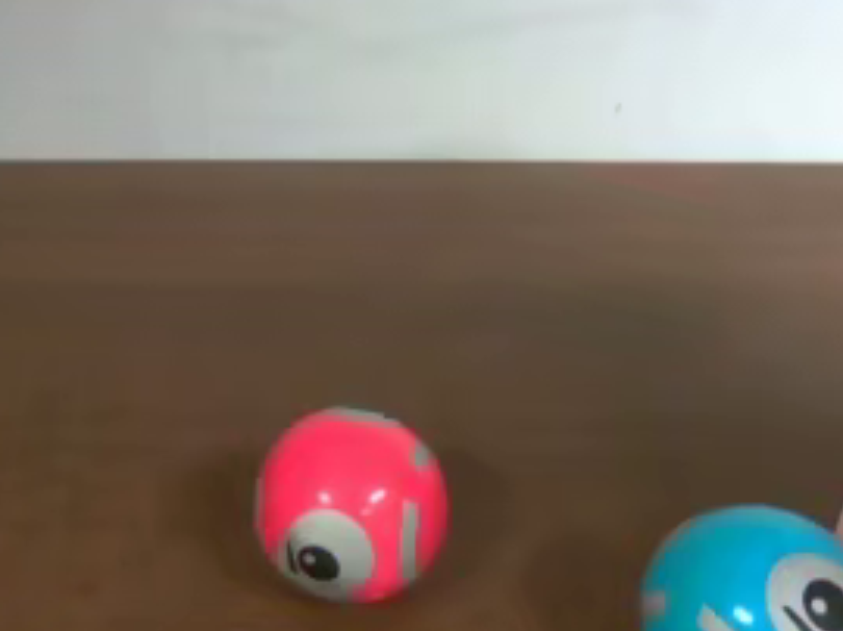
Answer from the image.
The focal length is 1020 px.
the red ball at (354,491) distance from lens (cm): 29.0
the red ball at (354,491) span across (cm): 5.5
